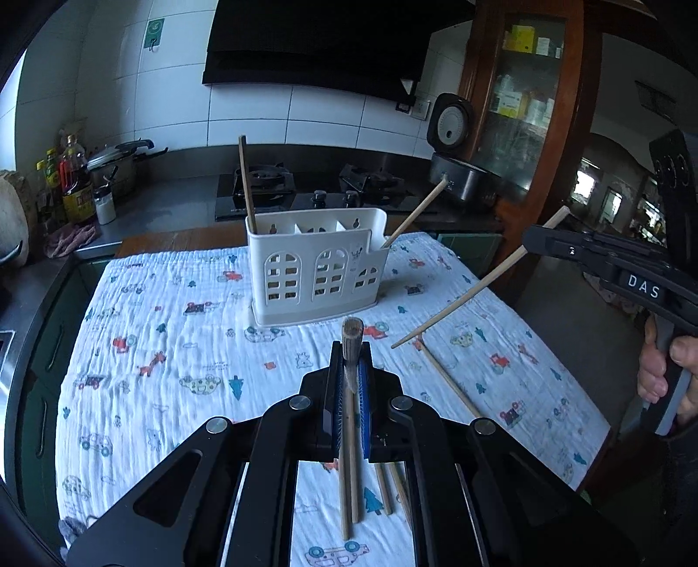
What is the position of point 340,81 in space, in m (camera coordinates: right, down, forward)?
(-0.045, -0.798, 0.853)

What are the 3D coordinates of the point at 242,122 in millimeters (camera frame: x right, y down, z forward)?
(-434, -630, 863)

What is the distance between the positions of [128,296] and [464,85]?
1.586 meters

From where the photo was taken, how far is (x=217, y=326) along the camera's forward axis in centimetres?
34.0

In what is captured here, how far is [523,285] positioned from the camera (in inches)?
47.63

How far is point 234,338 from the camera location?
1.081ft

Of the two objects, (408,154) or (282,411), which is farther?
(408,154)

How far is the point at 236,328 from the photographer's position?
1.128 ft

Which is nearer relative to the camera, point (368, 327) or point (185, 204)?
point (368, 327)

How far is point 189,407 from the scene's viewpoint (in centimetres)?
23.4

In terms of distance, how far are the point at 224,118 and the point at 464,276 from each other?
3.309 feet

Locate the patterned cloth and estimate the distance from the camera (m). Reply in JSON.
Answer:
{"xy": [175, 349], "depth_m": 0.290}

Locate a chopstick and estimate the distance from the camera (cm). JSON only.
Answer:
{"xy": [351, 345], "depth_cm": 10.4}

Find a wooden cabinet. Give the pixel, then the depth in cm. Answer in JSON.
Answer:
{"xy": [524, 109], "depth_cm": 85.9}

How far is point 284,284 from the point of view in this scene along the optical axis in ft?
1.069

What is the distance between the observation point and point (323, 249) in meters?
0.315

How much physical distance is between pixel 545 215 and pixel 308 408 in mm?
1229

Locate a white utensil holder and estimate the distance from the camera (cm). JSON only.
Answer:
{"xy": [316, 262], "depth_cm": 32.3}

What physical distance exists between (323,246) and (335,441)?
263 millimetres

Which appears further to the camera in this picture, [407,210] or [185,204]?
[407,210]

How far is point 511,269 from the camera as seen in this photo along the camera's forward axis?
1.064 metres
